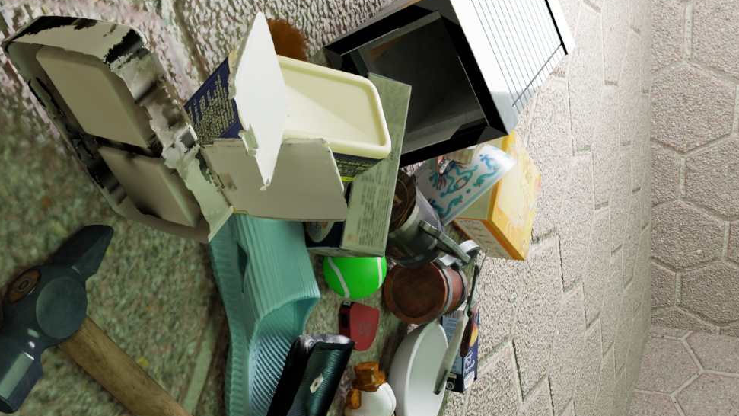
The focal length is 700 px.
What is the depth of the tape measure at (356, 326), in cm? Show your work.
Opposite edges: (359, 303), (359, 351)
Physical span ≈ 5.4 cm
Span in pixels = 351 - 303 = 48 px
Distance = focal length · physical span / span in pixels = 700 · 5.4 / 48 = 78.8 cm
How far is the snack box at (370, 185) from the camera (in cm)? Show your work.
Opposite edges: (372, 73), (342, 256)
Physical span ≈ 16.5 cm
Span in pixels = √((372 - 342)² + (256 - 73)²) = 185 px
Distance = focal length · physical span / span in pixels = 700 · 16.5 / 185 = 62.4 cm
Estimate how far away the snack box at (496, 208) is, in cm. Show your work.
Opposite edges: (513, 131), (489, 256)
Physical span ≈ 18.8 cm
Span in pixels = √((513 - 489)² + (256 - 131)²) = 127 px
Distance = focal length · physical span / span in pixels = 700 · 18.8 / 127 = 103.6 cm
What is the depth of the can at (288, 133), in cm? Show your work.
Opposite edges: (185, 104), (346, 216)
Physical span ≈ 14.4 cm
Span in pixels = √((346 - 185)² + (216 - 104)²) = 196 px
Distance = focal length · physical span / span in pixels = 700 · 14.4 / 196 = 51.4 cm
